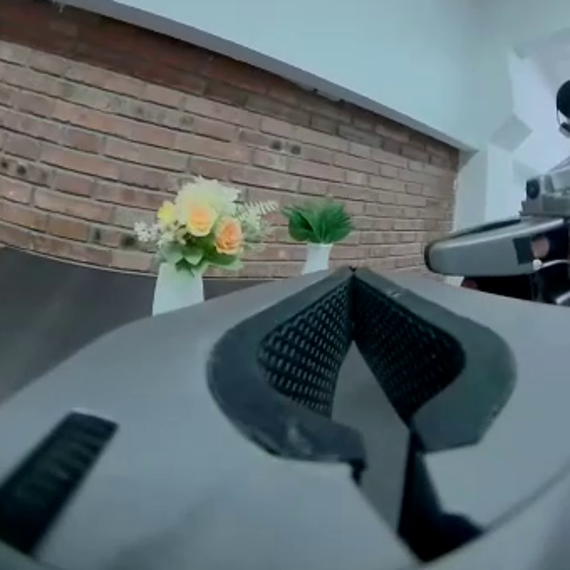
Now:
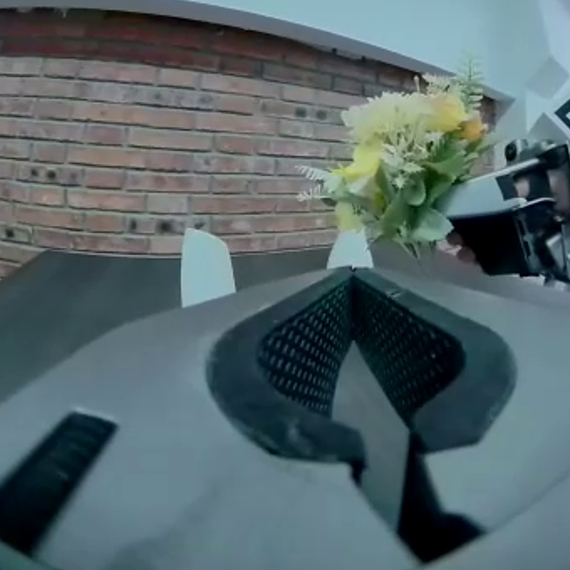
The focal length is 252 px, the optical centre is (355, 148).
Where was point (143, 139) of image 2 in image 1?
[120, 151]
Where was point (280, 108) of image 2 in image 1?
[258, 138]
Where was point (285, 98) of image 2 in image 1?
[264, 129]
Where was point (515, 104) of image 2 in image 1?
[477, 155]
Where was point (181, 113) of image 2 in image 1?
[161, 130]
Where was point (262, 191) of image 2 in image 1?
hidden
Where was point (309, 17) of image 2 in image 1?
[297, 58]
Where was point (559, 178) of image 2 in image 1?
moved
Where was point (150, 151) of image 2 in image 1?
[125, 164]
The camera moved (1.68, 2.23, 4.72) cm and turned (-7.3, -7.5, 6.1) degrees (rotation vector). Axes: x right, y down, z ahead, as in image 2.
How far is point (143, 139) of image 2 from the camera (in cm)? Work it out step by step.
Match in image 1: (120, 151)
Lens distortion: too large to triangulate
Depth by eye ≈ 57.2 cm
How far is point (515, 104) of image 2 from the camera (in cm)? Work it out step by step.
Match in image 1: (477, 155)
Lens distortion: too large to triangulate
Depth by eye ≈ 126.4 cm
